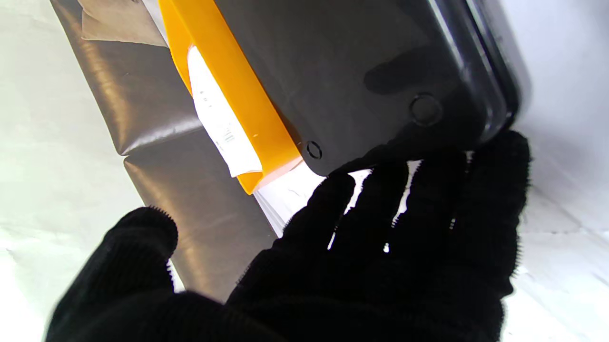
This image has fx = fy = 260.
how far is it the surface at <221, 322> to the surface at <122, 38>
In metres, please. 0.700
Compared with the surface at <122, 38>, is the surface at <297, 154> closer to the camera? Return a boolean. true
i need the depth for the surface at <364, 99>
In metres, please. 0.117
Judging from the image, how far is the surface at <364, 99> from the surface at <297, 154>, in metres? 0.081
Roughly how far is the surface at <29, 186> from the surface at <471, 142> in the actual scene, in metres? 0.604
